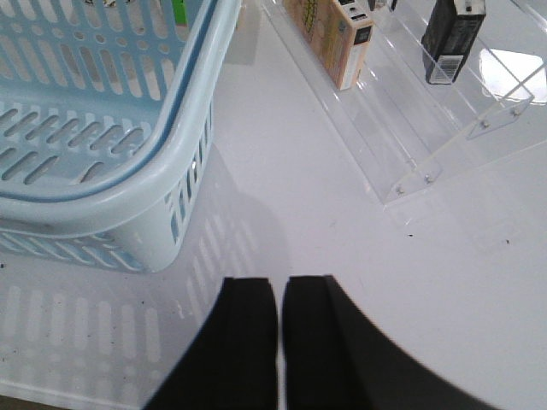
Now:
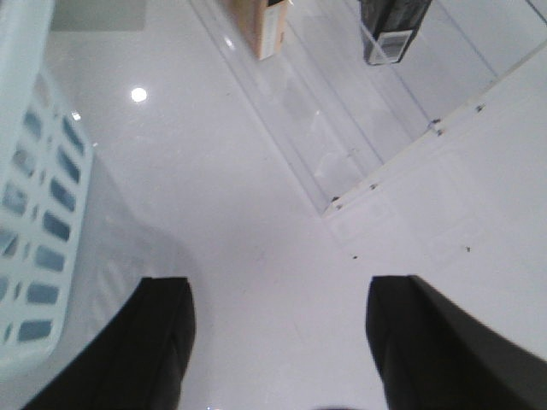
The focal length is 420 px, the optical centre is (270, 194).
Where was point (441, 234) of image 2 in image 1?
[484, 228]
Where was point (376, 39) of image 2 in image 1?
[436, 61]
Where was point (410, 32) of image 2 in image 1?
[462, 56]
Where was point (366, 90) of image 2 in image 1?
[422, 118]
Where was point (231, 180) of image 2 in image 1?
[312, 170]
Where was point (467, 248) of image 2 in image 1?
[507, 241]
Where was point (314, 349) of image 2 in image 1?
[374, 302]
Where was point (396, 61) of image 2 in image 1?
[450, 81]
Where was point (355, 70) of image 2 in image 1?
[413, 104]
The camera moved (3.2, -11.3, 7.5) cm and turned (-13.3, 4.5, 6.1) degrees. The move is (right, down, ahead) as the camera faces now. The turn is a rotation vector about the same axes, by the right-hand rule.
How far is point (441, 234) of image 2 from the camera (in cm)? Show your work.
In image 1: (484, 228)
Lens distortion: small
Without the rotation = (484, 228) rotated by (13.3, -4.5, -6.1) degrees = (444, 110)
Shift in y = 110 − 234 = -124 px
Pixels from centre = 110 − 194 = -84 px
Depth = (focal length × move down − pixels from centre × move ahead) ÷ shift = (420 × (-11.3) − (-84) × 7.5) ÷ (-124) = (-4746 − (-630)) ÷ (-124) = -4116 ÷ (-124) = 33.2 cm
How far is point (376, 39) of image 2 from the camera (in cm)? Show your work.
In image 1: (436, 61)
Lens distortion: small
Without the rotation = (436, 61) rotated by (13.3, -4.5, -6.1) degrees = (394, -69)
Shift in y = -69 − 39 = -108 px
Pixels from centre = -69 − 194 = -263 px
Depth = (focal length × move down − pixels from centre × move ahead) ÷ shift = (420 × (-11.3) − (-263) × 7.5) ÷ (-108) = (-4746 − (-1972.5)) ÷ (-108) = -2773.5 ÷ (-108) = 25.7 cm
